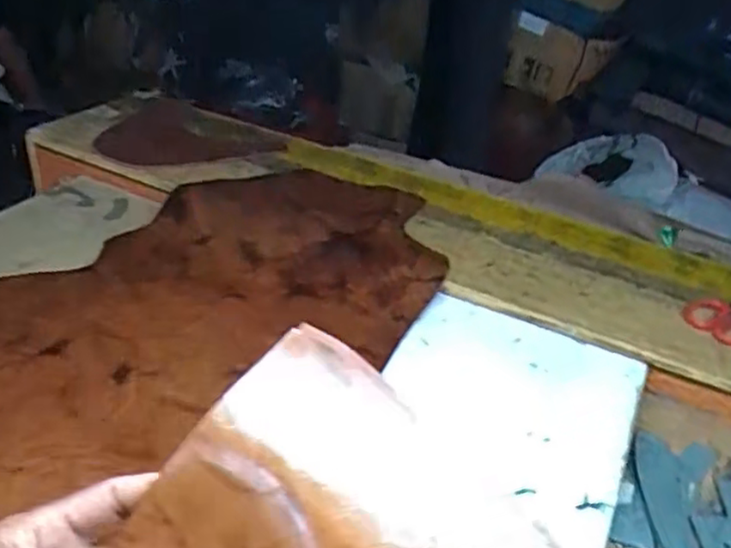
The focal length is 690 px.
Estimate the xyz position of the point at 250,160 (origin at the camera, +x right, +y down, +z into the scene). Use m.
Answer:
(-0.185, -0.183, 1.114)

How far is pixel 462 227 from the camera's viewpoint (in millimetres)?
1024

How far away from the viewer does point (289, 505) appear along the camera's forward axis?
29.8 cm

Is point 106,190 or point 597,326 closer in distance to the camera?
point 597,326

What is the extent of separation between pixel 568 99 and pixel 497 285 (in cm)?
194.5

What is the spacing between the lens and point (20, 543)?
1.000 feet

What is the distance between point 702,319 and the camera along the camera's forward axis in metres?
0.873

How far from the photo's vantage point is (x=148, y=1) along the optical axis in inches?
101.72

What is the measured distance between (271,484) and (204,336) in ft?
1.707

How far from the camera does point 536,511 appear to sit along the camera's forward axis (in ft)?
2.101

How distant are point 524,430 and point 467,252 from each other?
307mm

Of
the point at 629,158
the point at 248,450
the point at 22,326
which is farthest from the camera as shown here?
the point at 629,158

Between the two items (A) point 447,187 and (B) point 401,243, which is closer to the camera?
(B) point 401,243

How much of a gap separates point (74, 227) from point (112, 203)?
0.302 ft

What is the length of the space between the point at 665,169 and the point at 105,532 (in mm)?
2366

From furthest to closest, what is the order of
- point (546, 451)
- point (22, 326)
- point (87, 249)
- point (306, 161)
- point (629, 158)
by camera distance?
point (629, 158), point (306, 161), point (87, 249), point (22, 326), point (546, 451)

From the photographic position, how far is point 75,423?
0.714m

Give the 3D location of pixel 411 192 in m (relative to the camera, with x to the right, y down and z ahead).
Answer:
(0.073, -0.130, 1.100)

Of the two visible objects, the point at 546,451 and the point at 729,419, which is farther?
the point at 729,419

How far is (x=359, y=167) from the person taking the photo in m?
1.119

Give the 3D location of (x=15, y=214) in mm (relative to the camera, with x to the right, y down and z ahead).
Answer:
(-502, -85, 997)

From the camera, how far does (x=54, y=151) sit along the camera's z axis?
3.635ft

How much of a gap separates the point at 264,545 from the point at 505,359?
0.569m
